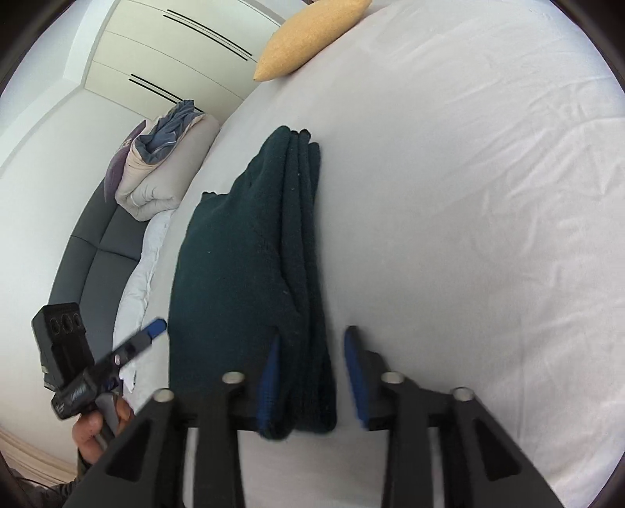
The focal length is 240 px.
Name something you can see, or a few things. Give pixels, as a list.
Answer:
- grey sofa (94, 250)

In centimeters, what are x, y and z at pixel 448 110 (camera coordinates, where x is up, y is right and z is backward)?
(10.0, 8.6, -11.0)

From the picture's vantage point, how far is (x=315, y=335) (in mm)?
128

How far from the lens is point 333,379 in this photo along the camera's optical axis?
0.380 ft

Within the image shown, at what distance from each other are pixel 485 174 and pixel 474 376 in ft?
0.29

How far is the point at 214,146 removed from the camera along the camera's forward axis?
913 mm

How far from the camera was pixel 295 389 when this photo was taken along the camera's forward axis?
0.11 meters

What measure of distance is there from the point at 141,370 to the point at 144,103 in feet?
7.06

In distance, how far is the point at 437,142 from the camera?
0.11 m

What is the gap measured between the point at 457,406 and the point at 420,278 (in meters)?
0.06

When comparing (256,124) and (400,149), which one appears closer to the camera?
(400,149)

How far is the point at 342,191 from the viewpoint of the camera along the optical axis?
155 millimetres

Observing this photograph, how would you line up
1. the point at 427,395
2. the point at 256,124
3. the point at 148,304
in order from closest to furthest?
the point at 427,395 < the point at 256,124 < the point at 148,304

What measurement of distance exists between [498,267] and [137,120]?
250.5cm

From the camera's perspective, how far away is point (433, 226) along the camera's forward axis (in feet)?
0.33

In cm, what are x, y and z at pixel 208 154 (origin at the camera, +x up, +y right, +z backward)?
(55.4, -50.8, -99.8)

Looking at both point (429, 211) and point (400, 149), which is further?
point (400, 149)

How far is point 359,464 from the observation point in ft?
0.27
